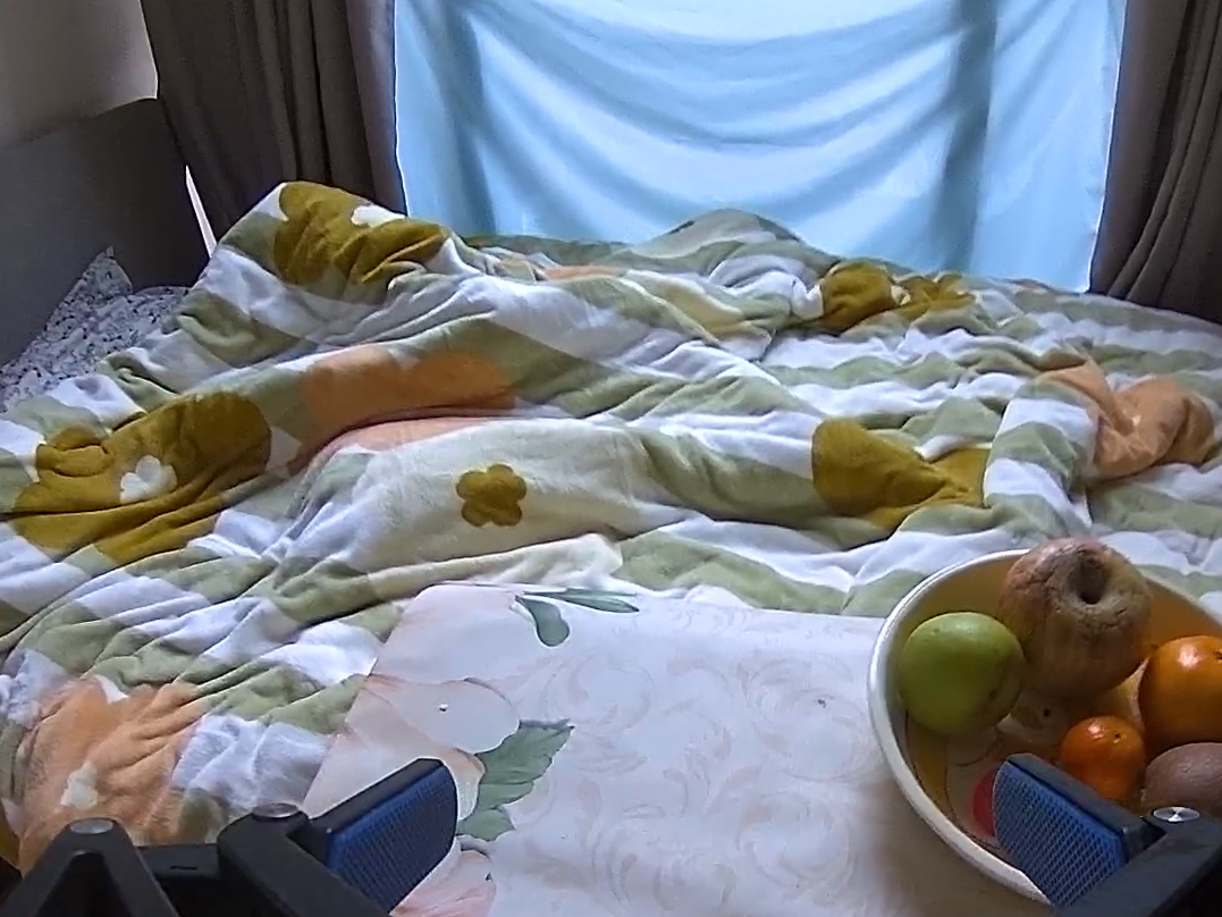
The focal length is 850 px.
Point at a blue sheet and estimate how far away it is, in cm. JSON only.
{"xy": [895, 91], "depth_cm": 127.3}
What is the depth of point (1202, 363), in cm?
102.1
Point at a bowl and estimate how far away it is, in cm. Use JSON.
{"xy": [952, 587], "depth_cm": 38.4}
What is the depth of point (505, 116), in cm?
135.7
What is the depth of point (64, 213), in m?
0.950
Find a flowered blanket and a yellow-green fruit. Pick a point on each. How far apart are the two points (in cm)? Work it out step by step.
Flowered blanket: pixel (133, 603), depth ≈ 66.7 cm
Yellow-green fruit: pixel (959, 674), depth ≈ 32.5 cm
Offset across the image ≈ 65.7 cm
Depth offset = 66.7 − 32.5 = 34.2 cm
Distance = √(offset across the image² + depth offset²) = √(65.7² + 34.2²) = 74.1 cm
